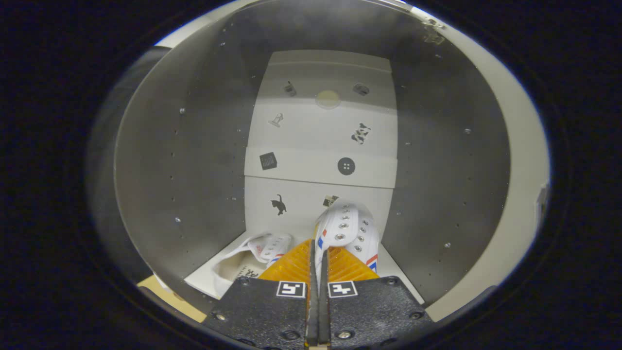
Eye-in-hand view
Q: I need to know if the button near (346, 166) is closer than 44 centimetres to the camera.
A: Yes
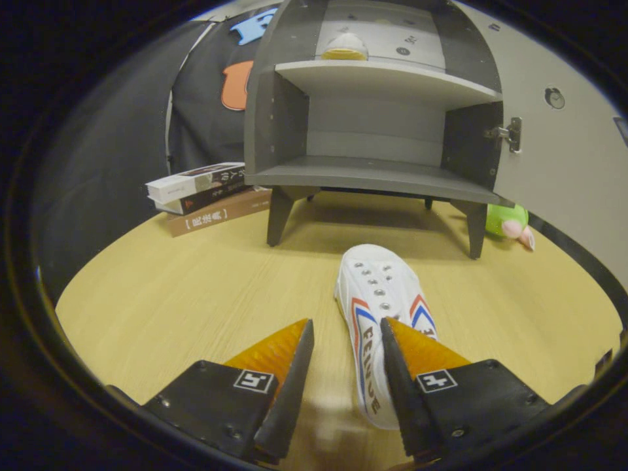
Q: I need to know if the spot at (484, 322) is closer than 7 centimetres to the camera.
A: No
